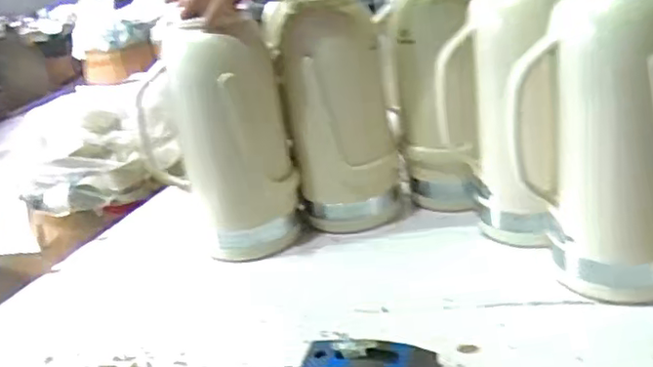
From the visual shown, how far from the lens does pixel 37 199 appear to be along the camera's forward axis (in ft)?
5.38

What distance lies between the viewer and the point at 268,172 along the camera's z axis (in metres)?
0.88

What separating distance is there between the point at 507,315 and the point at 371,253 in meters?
0.23

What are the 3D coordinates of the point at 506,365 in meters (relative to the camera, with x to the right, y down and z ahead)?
(0.180, 0.183, 0.620)

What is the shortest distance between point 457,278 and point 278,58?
40.1 centimetres

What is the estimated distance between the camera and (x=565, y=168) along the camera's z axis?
0.67 meters

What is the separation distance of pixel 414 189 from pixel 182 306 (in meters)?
0.40

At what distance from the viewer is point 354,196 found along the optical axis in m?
0.93

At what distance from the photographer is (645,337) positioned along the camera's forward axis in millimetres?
624

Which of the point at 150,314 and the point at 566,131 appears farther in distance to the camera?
the point at 150,314

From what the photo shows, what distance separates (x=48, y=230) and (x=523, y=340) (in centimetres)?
139.9

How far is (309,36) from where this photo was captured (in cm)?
82.4

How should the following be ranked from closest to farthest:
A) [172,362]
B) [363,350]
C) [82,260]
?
[363,350]
[172,362]
[82,260]

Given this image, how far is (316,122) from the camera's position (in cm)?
87.7

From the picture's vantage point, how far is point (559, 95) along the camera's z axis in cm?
64.9

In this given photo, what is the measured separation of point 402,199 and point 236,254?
27.5 cm

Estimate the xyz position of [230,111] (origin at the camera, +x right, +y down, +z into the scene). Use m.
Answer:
(-0.127, -0.096, 0.824)

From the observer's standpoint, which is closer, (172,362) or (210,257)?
(172,362)

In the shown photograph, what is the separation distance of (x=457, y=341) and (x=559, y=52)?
32.4 cm

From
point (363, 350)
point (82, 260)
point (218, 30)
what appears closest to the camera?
point (363, 350)

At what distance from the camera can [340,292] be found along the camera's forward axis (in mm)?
798

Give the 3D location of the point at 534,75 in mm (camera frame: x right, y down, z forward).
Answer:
(221, -115, 649)

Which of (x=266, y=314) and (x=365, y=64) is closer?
(x=266, y=314)
